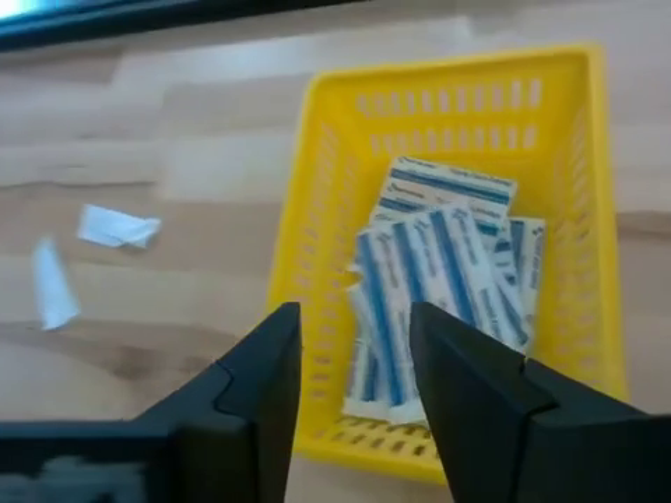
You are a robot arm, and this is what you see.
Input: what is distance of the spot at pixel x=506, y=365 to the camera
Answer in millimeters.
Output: 74
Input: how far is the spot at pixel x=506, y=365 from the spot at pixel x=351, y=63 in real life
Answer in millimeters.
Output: 233
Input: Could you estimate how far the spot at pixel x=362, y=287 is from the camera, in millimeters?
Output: 212
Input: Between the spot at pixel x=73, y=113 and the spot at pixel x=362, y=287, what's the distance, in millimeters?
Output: 267
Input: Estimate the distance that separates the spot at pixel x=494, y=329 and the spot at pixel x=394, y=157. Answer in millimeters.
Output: 96
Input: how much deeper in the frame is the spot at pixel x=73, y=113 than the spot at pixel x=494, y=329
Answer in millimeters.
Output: 142
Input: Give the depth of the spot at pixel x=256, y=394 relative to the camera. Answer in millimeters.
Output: 65
